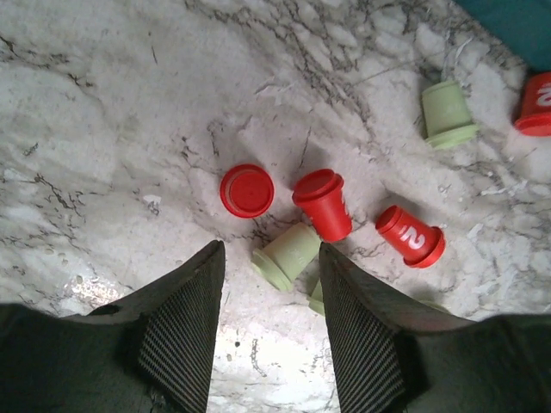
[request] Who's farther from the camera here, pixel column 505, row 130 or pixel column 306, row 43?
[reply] Pixel column 505, row 130.
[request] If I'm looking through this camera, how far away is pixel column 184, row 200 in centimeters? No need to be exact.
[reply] 23 cm.
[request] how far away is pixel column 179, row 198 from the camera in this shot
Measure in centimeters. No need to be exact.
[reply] 23 cm.
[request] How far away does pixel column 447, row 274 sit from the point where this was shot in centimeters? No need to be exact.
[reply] 28 cm.
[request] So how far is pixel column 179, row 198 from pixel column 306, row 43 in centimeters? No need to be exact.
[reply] 14 cm.
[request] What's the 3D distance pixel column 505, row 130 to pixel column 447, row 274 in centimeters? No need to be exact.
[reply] 13 cm.
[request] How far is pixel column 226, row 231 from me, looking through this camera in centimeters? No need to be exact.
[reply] 24 cm.
